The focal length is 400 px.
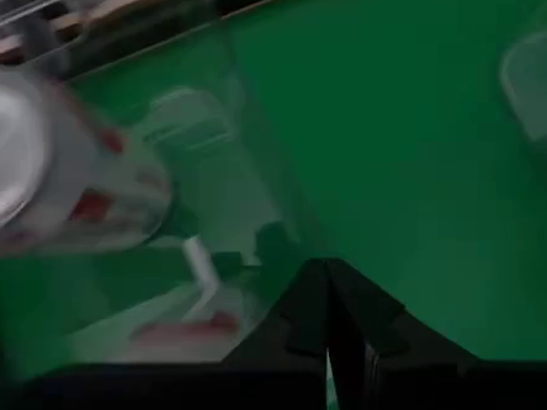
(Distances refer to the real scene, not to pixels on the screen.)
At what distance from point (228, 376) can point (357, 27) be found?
27.5 cm

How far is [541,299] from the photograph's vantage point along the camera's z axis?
0.245m

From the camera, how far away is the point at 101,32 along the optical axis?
0.254 m

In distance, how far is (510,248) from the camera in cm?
24.9

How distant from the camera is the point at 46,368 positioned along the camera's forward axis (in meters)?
0.251

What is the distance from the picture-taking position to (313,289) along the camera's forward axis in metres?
0.083

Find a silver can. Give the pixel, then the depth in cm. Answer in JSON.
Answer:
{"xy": [10, 169], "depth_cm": 12.7}

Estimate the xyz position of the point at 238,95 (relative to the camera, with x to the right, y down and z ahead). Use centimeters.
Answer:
(-2.3, -7.2, 26.5)

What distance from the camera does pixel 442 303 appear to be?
9.72 inches

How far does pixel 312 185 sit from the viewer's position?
0.257 metres

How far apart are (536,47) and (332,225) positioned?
183mm

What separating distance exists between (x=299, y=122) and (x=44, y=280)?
19.3 cm

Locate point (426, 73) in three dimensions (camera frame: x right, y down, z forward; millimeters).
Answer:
(102, -87, 262)

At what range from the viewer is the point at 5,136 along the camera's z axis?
0.127 m

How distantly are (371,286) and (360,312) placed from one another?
0.014 metres
